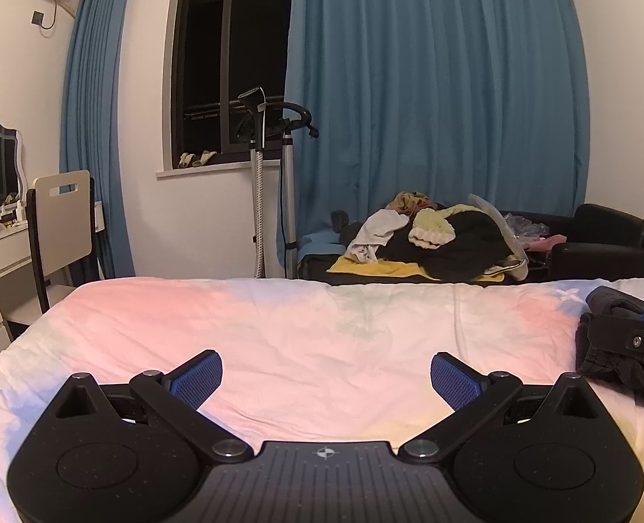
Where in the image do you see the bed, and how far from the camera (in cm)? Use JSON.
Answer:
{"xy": [287, 324], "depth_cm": 46.5}

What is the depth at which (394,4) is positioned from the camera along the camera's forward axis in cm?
118.4

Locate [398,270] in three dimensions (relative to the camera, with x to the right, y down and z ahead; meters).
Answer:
(0.263, 0.029, 1.107)

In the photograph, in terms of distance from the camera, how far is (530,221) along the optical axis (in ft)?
4.63

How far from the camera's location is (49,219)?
2.676 ft

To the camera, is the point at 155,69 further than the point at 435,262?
Yes

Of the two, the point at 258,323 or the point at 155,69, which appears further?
the point at 155,69

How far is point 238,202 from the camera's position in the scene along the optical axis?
1.60 meters

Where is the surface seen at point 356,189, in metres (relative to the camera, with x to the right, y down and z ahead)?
(0.164, -0.344, 1.527)

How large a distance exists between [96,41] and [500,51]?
2.22 meters

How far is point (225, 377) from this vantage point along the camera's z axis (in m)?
0.36

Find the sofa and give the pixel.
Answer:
(607,245)

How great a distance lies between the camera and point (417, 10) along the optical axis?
47.00 inches

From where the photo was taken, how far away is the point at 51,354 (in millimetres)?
346

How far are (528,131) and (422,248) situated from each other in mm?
1012

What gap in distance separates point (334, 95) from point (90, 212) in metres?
1.16

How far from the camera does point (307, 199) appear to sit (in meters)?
1.51

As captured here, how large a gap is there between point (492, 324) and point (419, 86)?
1301 mm
